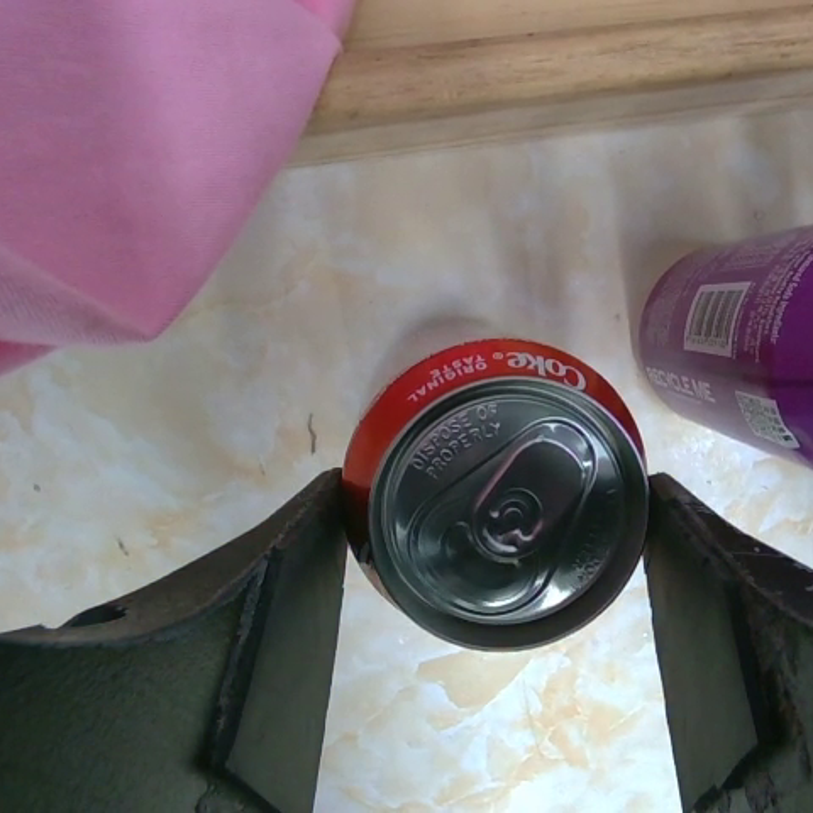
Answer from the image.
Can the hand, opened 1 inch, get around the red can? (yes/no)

no

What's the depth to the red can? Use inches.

4.9 inches

